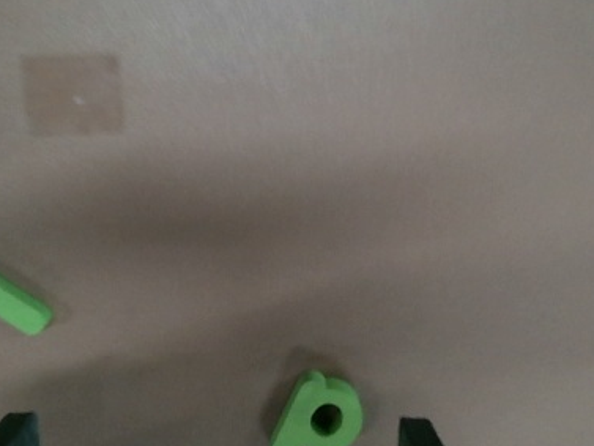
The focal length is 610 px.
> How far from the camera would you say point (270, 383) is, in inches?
About 8 in.
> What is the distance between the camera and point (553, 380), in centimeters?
Looks like 21 cm.
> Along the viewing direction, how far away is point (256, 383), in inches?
Approximately 8 in.
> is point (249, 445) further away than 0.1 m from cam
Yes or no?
yes
